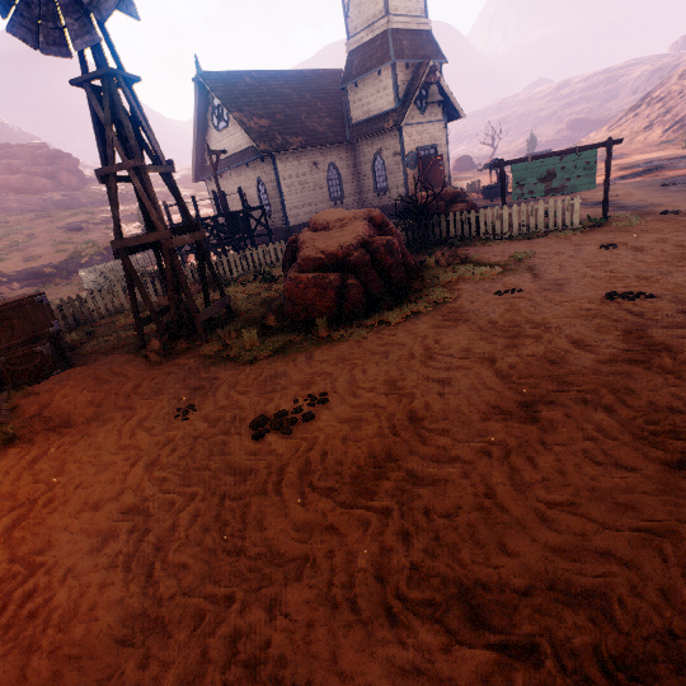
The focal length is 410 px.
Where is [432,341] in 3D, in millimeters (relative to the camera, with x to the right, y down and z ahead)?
(1438, -19, 6697)

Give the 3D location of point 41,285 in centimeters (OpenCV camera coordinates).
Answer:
(-2071, -393, 2693)

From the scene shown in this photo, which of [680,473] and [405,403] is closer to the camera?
[680,473]

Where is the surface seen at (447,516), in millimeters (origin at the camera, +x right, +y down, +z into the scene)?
(841, 1410, 3301)

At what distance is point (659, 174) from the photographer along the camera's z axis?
21853 mm

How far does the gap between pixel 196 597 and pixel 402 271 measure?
7133 mm

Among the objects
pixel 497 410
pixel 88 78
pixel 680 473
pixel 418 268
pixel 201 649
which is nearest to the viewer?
pixel 201 649

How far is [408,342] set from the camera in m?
6.85

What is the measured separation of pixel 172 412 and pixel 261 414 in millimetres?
1658

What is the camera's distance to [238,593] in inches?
113

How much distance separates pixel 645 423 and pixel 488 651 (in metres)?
2.79

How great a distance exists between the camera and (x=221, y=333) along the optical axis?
853cm

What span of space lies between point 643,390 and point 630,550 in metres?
2.32

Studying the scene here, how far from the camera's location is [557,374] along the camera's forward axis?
16.7 ft

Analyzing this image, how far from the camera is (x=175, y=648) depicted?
102 inches

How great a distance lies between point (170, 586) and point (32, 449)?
3.95 m

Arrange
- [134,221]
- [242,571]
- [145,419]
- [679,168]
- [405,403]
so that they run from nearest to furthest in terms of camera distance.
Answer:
[242,571], [405,403], [145,419], [679,168], [134,221]

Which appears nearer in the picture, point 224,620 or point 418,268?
point 224,620

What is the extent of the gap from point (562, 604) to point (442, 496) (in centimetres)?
114

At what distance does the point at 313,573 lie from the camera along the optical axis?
9.75ft

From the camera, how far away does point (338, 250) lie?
8212 millimetres

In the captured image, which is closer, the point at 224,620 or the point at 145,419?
the point at 224,620

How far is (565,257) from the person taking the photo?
10156 mm
